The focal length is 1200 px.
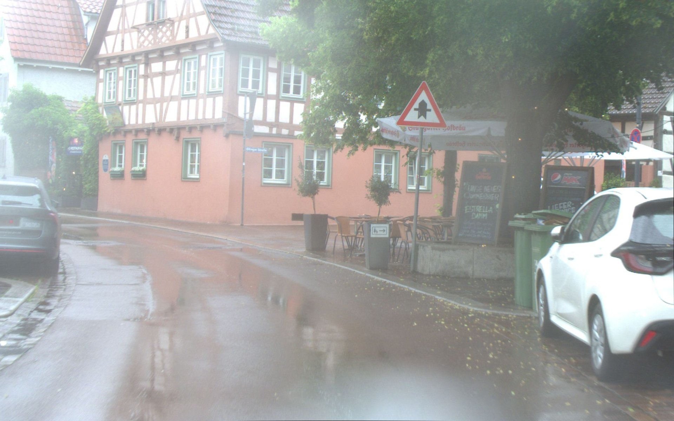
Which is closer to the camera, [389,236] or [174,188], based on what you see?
[389,236]

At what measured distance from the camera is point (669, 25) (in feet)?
49.3

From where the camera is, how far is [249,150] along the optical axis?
35702 millimetres

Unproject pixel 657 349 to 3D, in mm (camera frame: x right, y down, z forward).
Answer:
(2317, 1026, 8638)

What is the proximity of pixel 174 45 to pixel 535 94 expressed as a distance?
69.1ft

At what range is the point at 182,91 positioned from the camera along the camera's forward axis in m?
38.1

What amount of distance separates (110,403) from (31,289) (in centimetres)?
966

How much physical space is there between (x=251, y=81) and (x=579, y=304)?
85.6 feet

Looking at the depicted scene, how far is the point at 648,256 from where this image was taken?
879cm

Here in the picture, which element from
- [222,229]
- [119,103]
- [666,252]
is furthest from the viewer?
[119,103]

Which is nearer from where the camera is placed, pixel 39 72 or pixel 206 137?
pixel 206 137

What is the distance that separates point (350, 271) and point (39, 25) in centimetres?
3380

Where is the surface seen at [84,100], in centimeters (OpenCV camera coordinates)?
(-1000, -421, 4810)

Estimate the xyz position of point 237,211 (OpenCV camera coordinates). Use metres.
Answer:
(-2.88, 0.14, 35.53)

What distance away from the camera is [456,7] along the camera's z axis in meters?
15.1

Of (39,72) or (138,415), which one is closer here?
(138,415)

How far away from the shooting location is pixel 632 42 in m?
15.4

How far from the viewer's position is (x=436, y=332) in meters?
12.1

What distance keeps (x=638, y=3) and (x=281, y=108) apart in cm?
2416

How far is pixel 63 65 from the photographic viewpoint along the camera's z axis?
1950 inches

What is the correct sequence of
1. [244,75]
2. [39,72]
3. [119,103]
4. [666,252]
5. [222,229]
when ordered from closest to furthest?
[666,252] < [222,229] < [244,75] < [119,103] < [39,72]

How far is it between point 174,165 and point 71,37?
46.2ft

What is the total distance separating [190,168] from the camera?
124 feet
